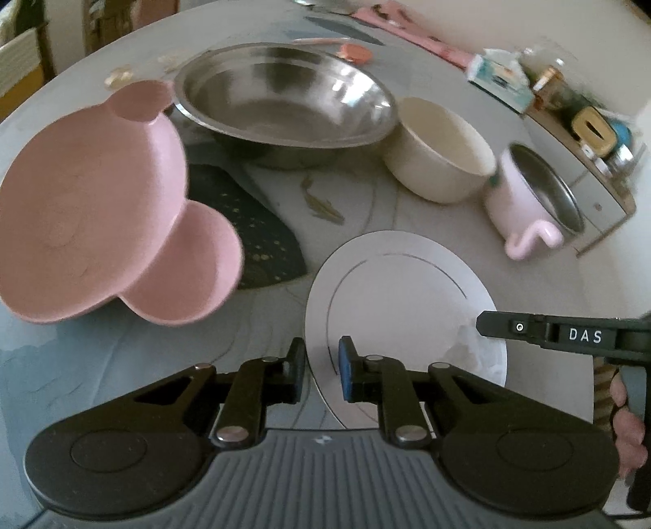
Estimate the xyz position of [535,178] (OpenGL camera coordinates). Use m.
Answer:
(0.248, 0.107, -0.280)

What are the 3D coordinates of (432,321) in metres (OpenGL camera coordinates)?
(0.071, -0.033, -0.186)

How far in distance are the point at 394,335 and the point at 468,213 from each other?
7.03 inches

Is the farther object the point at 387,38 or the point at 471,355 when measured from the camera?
the point at 387,38

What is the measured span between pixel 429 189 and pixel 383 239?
93mm

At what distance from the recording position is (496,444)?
0.162ft

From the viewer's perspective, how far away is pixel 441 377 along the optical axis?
0.277 ft

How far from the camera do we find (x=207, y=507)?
37 mm

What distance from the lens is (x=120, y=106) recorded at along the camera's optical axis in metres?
0.193

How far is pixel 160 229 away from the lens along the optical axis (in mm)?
167

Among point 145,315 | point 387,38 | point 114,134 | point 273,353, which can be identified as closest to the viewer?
point 145,315

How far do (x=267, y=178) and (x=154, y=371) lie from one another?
0.162 m

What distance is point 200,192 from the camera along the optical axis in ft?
0.676

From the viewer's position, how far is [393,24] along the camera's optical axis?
61.8 centimetres

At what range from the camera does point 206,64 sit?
21.5 cm

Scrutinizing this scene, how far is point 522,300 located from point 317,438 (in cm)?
27.4

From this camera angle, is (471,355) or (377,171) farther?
(377,171)

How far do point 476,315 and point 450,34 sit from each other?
999mm

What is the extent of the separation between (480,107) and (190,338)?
0.621m

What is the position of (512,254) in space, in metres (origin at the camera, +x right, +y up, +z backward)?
(0.171, 0.015, -0.237)

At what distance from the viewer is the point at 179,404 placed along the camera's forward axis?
0.217 feet

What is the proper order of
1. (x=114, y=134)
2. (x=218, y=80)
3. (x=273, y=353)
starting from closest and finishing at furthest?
(x=273, y=353), (x=114, y=134), (x=218, y=80)

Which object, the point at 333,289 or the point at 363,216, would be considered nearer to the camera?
the point at 333,289
